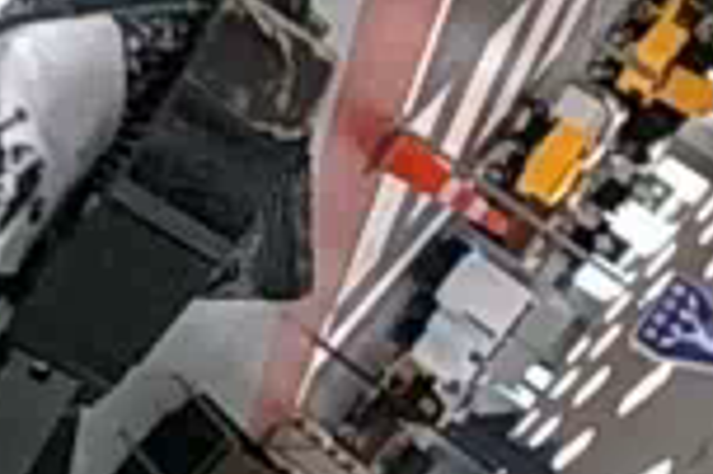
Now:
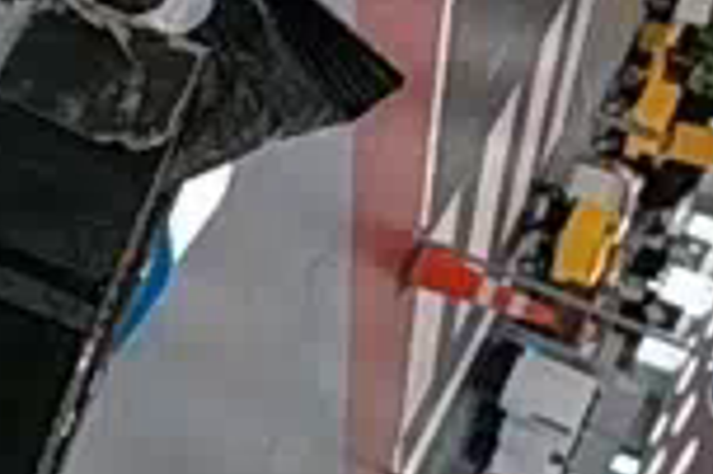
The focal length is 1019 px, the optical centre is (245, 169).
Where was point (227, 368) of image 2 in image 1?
hidden
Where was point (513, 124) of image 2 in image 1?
[516, 33]
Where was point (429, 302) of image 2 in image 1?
[392, 187]
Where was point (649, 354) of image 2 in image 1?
[587, 280]
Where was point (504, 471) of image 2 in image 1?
[423, 358]
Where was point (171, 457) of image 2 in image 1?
hidden
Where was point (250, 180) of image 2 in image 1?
hidden
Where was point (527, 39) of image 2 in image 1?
out of view
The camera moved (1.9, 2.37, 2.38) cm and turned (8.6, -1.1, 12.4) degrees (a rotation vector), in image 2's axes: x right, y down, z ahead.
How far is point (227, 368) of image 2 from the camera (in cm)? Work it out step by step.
Same point in image 1: hidden, so can't triangulate
Depth ~ 343.6 cm
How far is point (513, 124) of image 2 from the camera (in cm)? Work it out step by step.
Same point in image 1: (516, 33)
Lens distortion: small
Without the rotation = (516, 33) rotated by (-8.6, 1.1, -12.4) degrees = (514, 129)
Parallax in y = 129 - 124 = 5 px, too small to triangulate
Depth ~ 624.5 cm
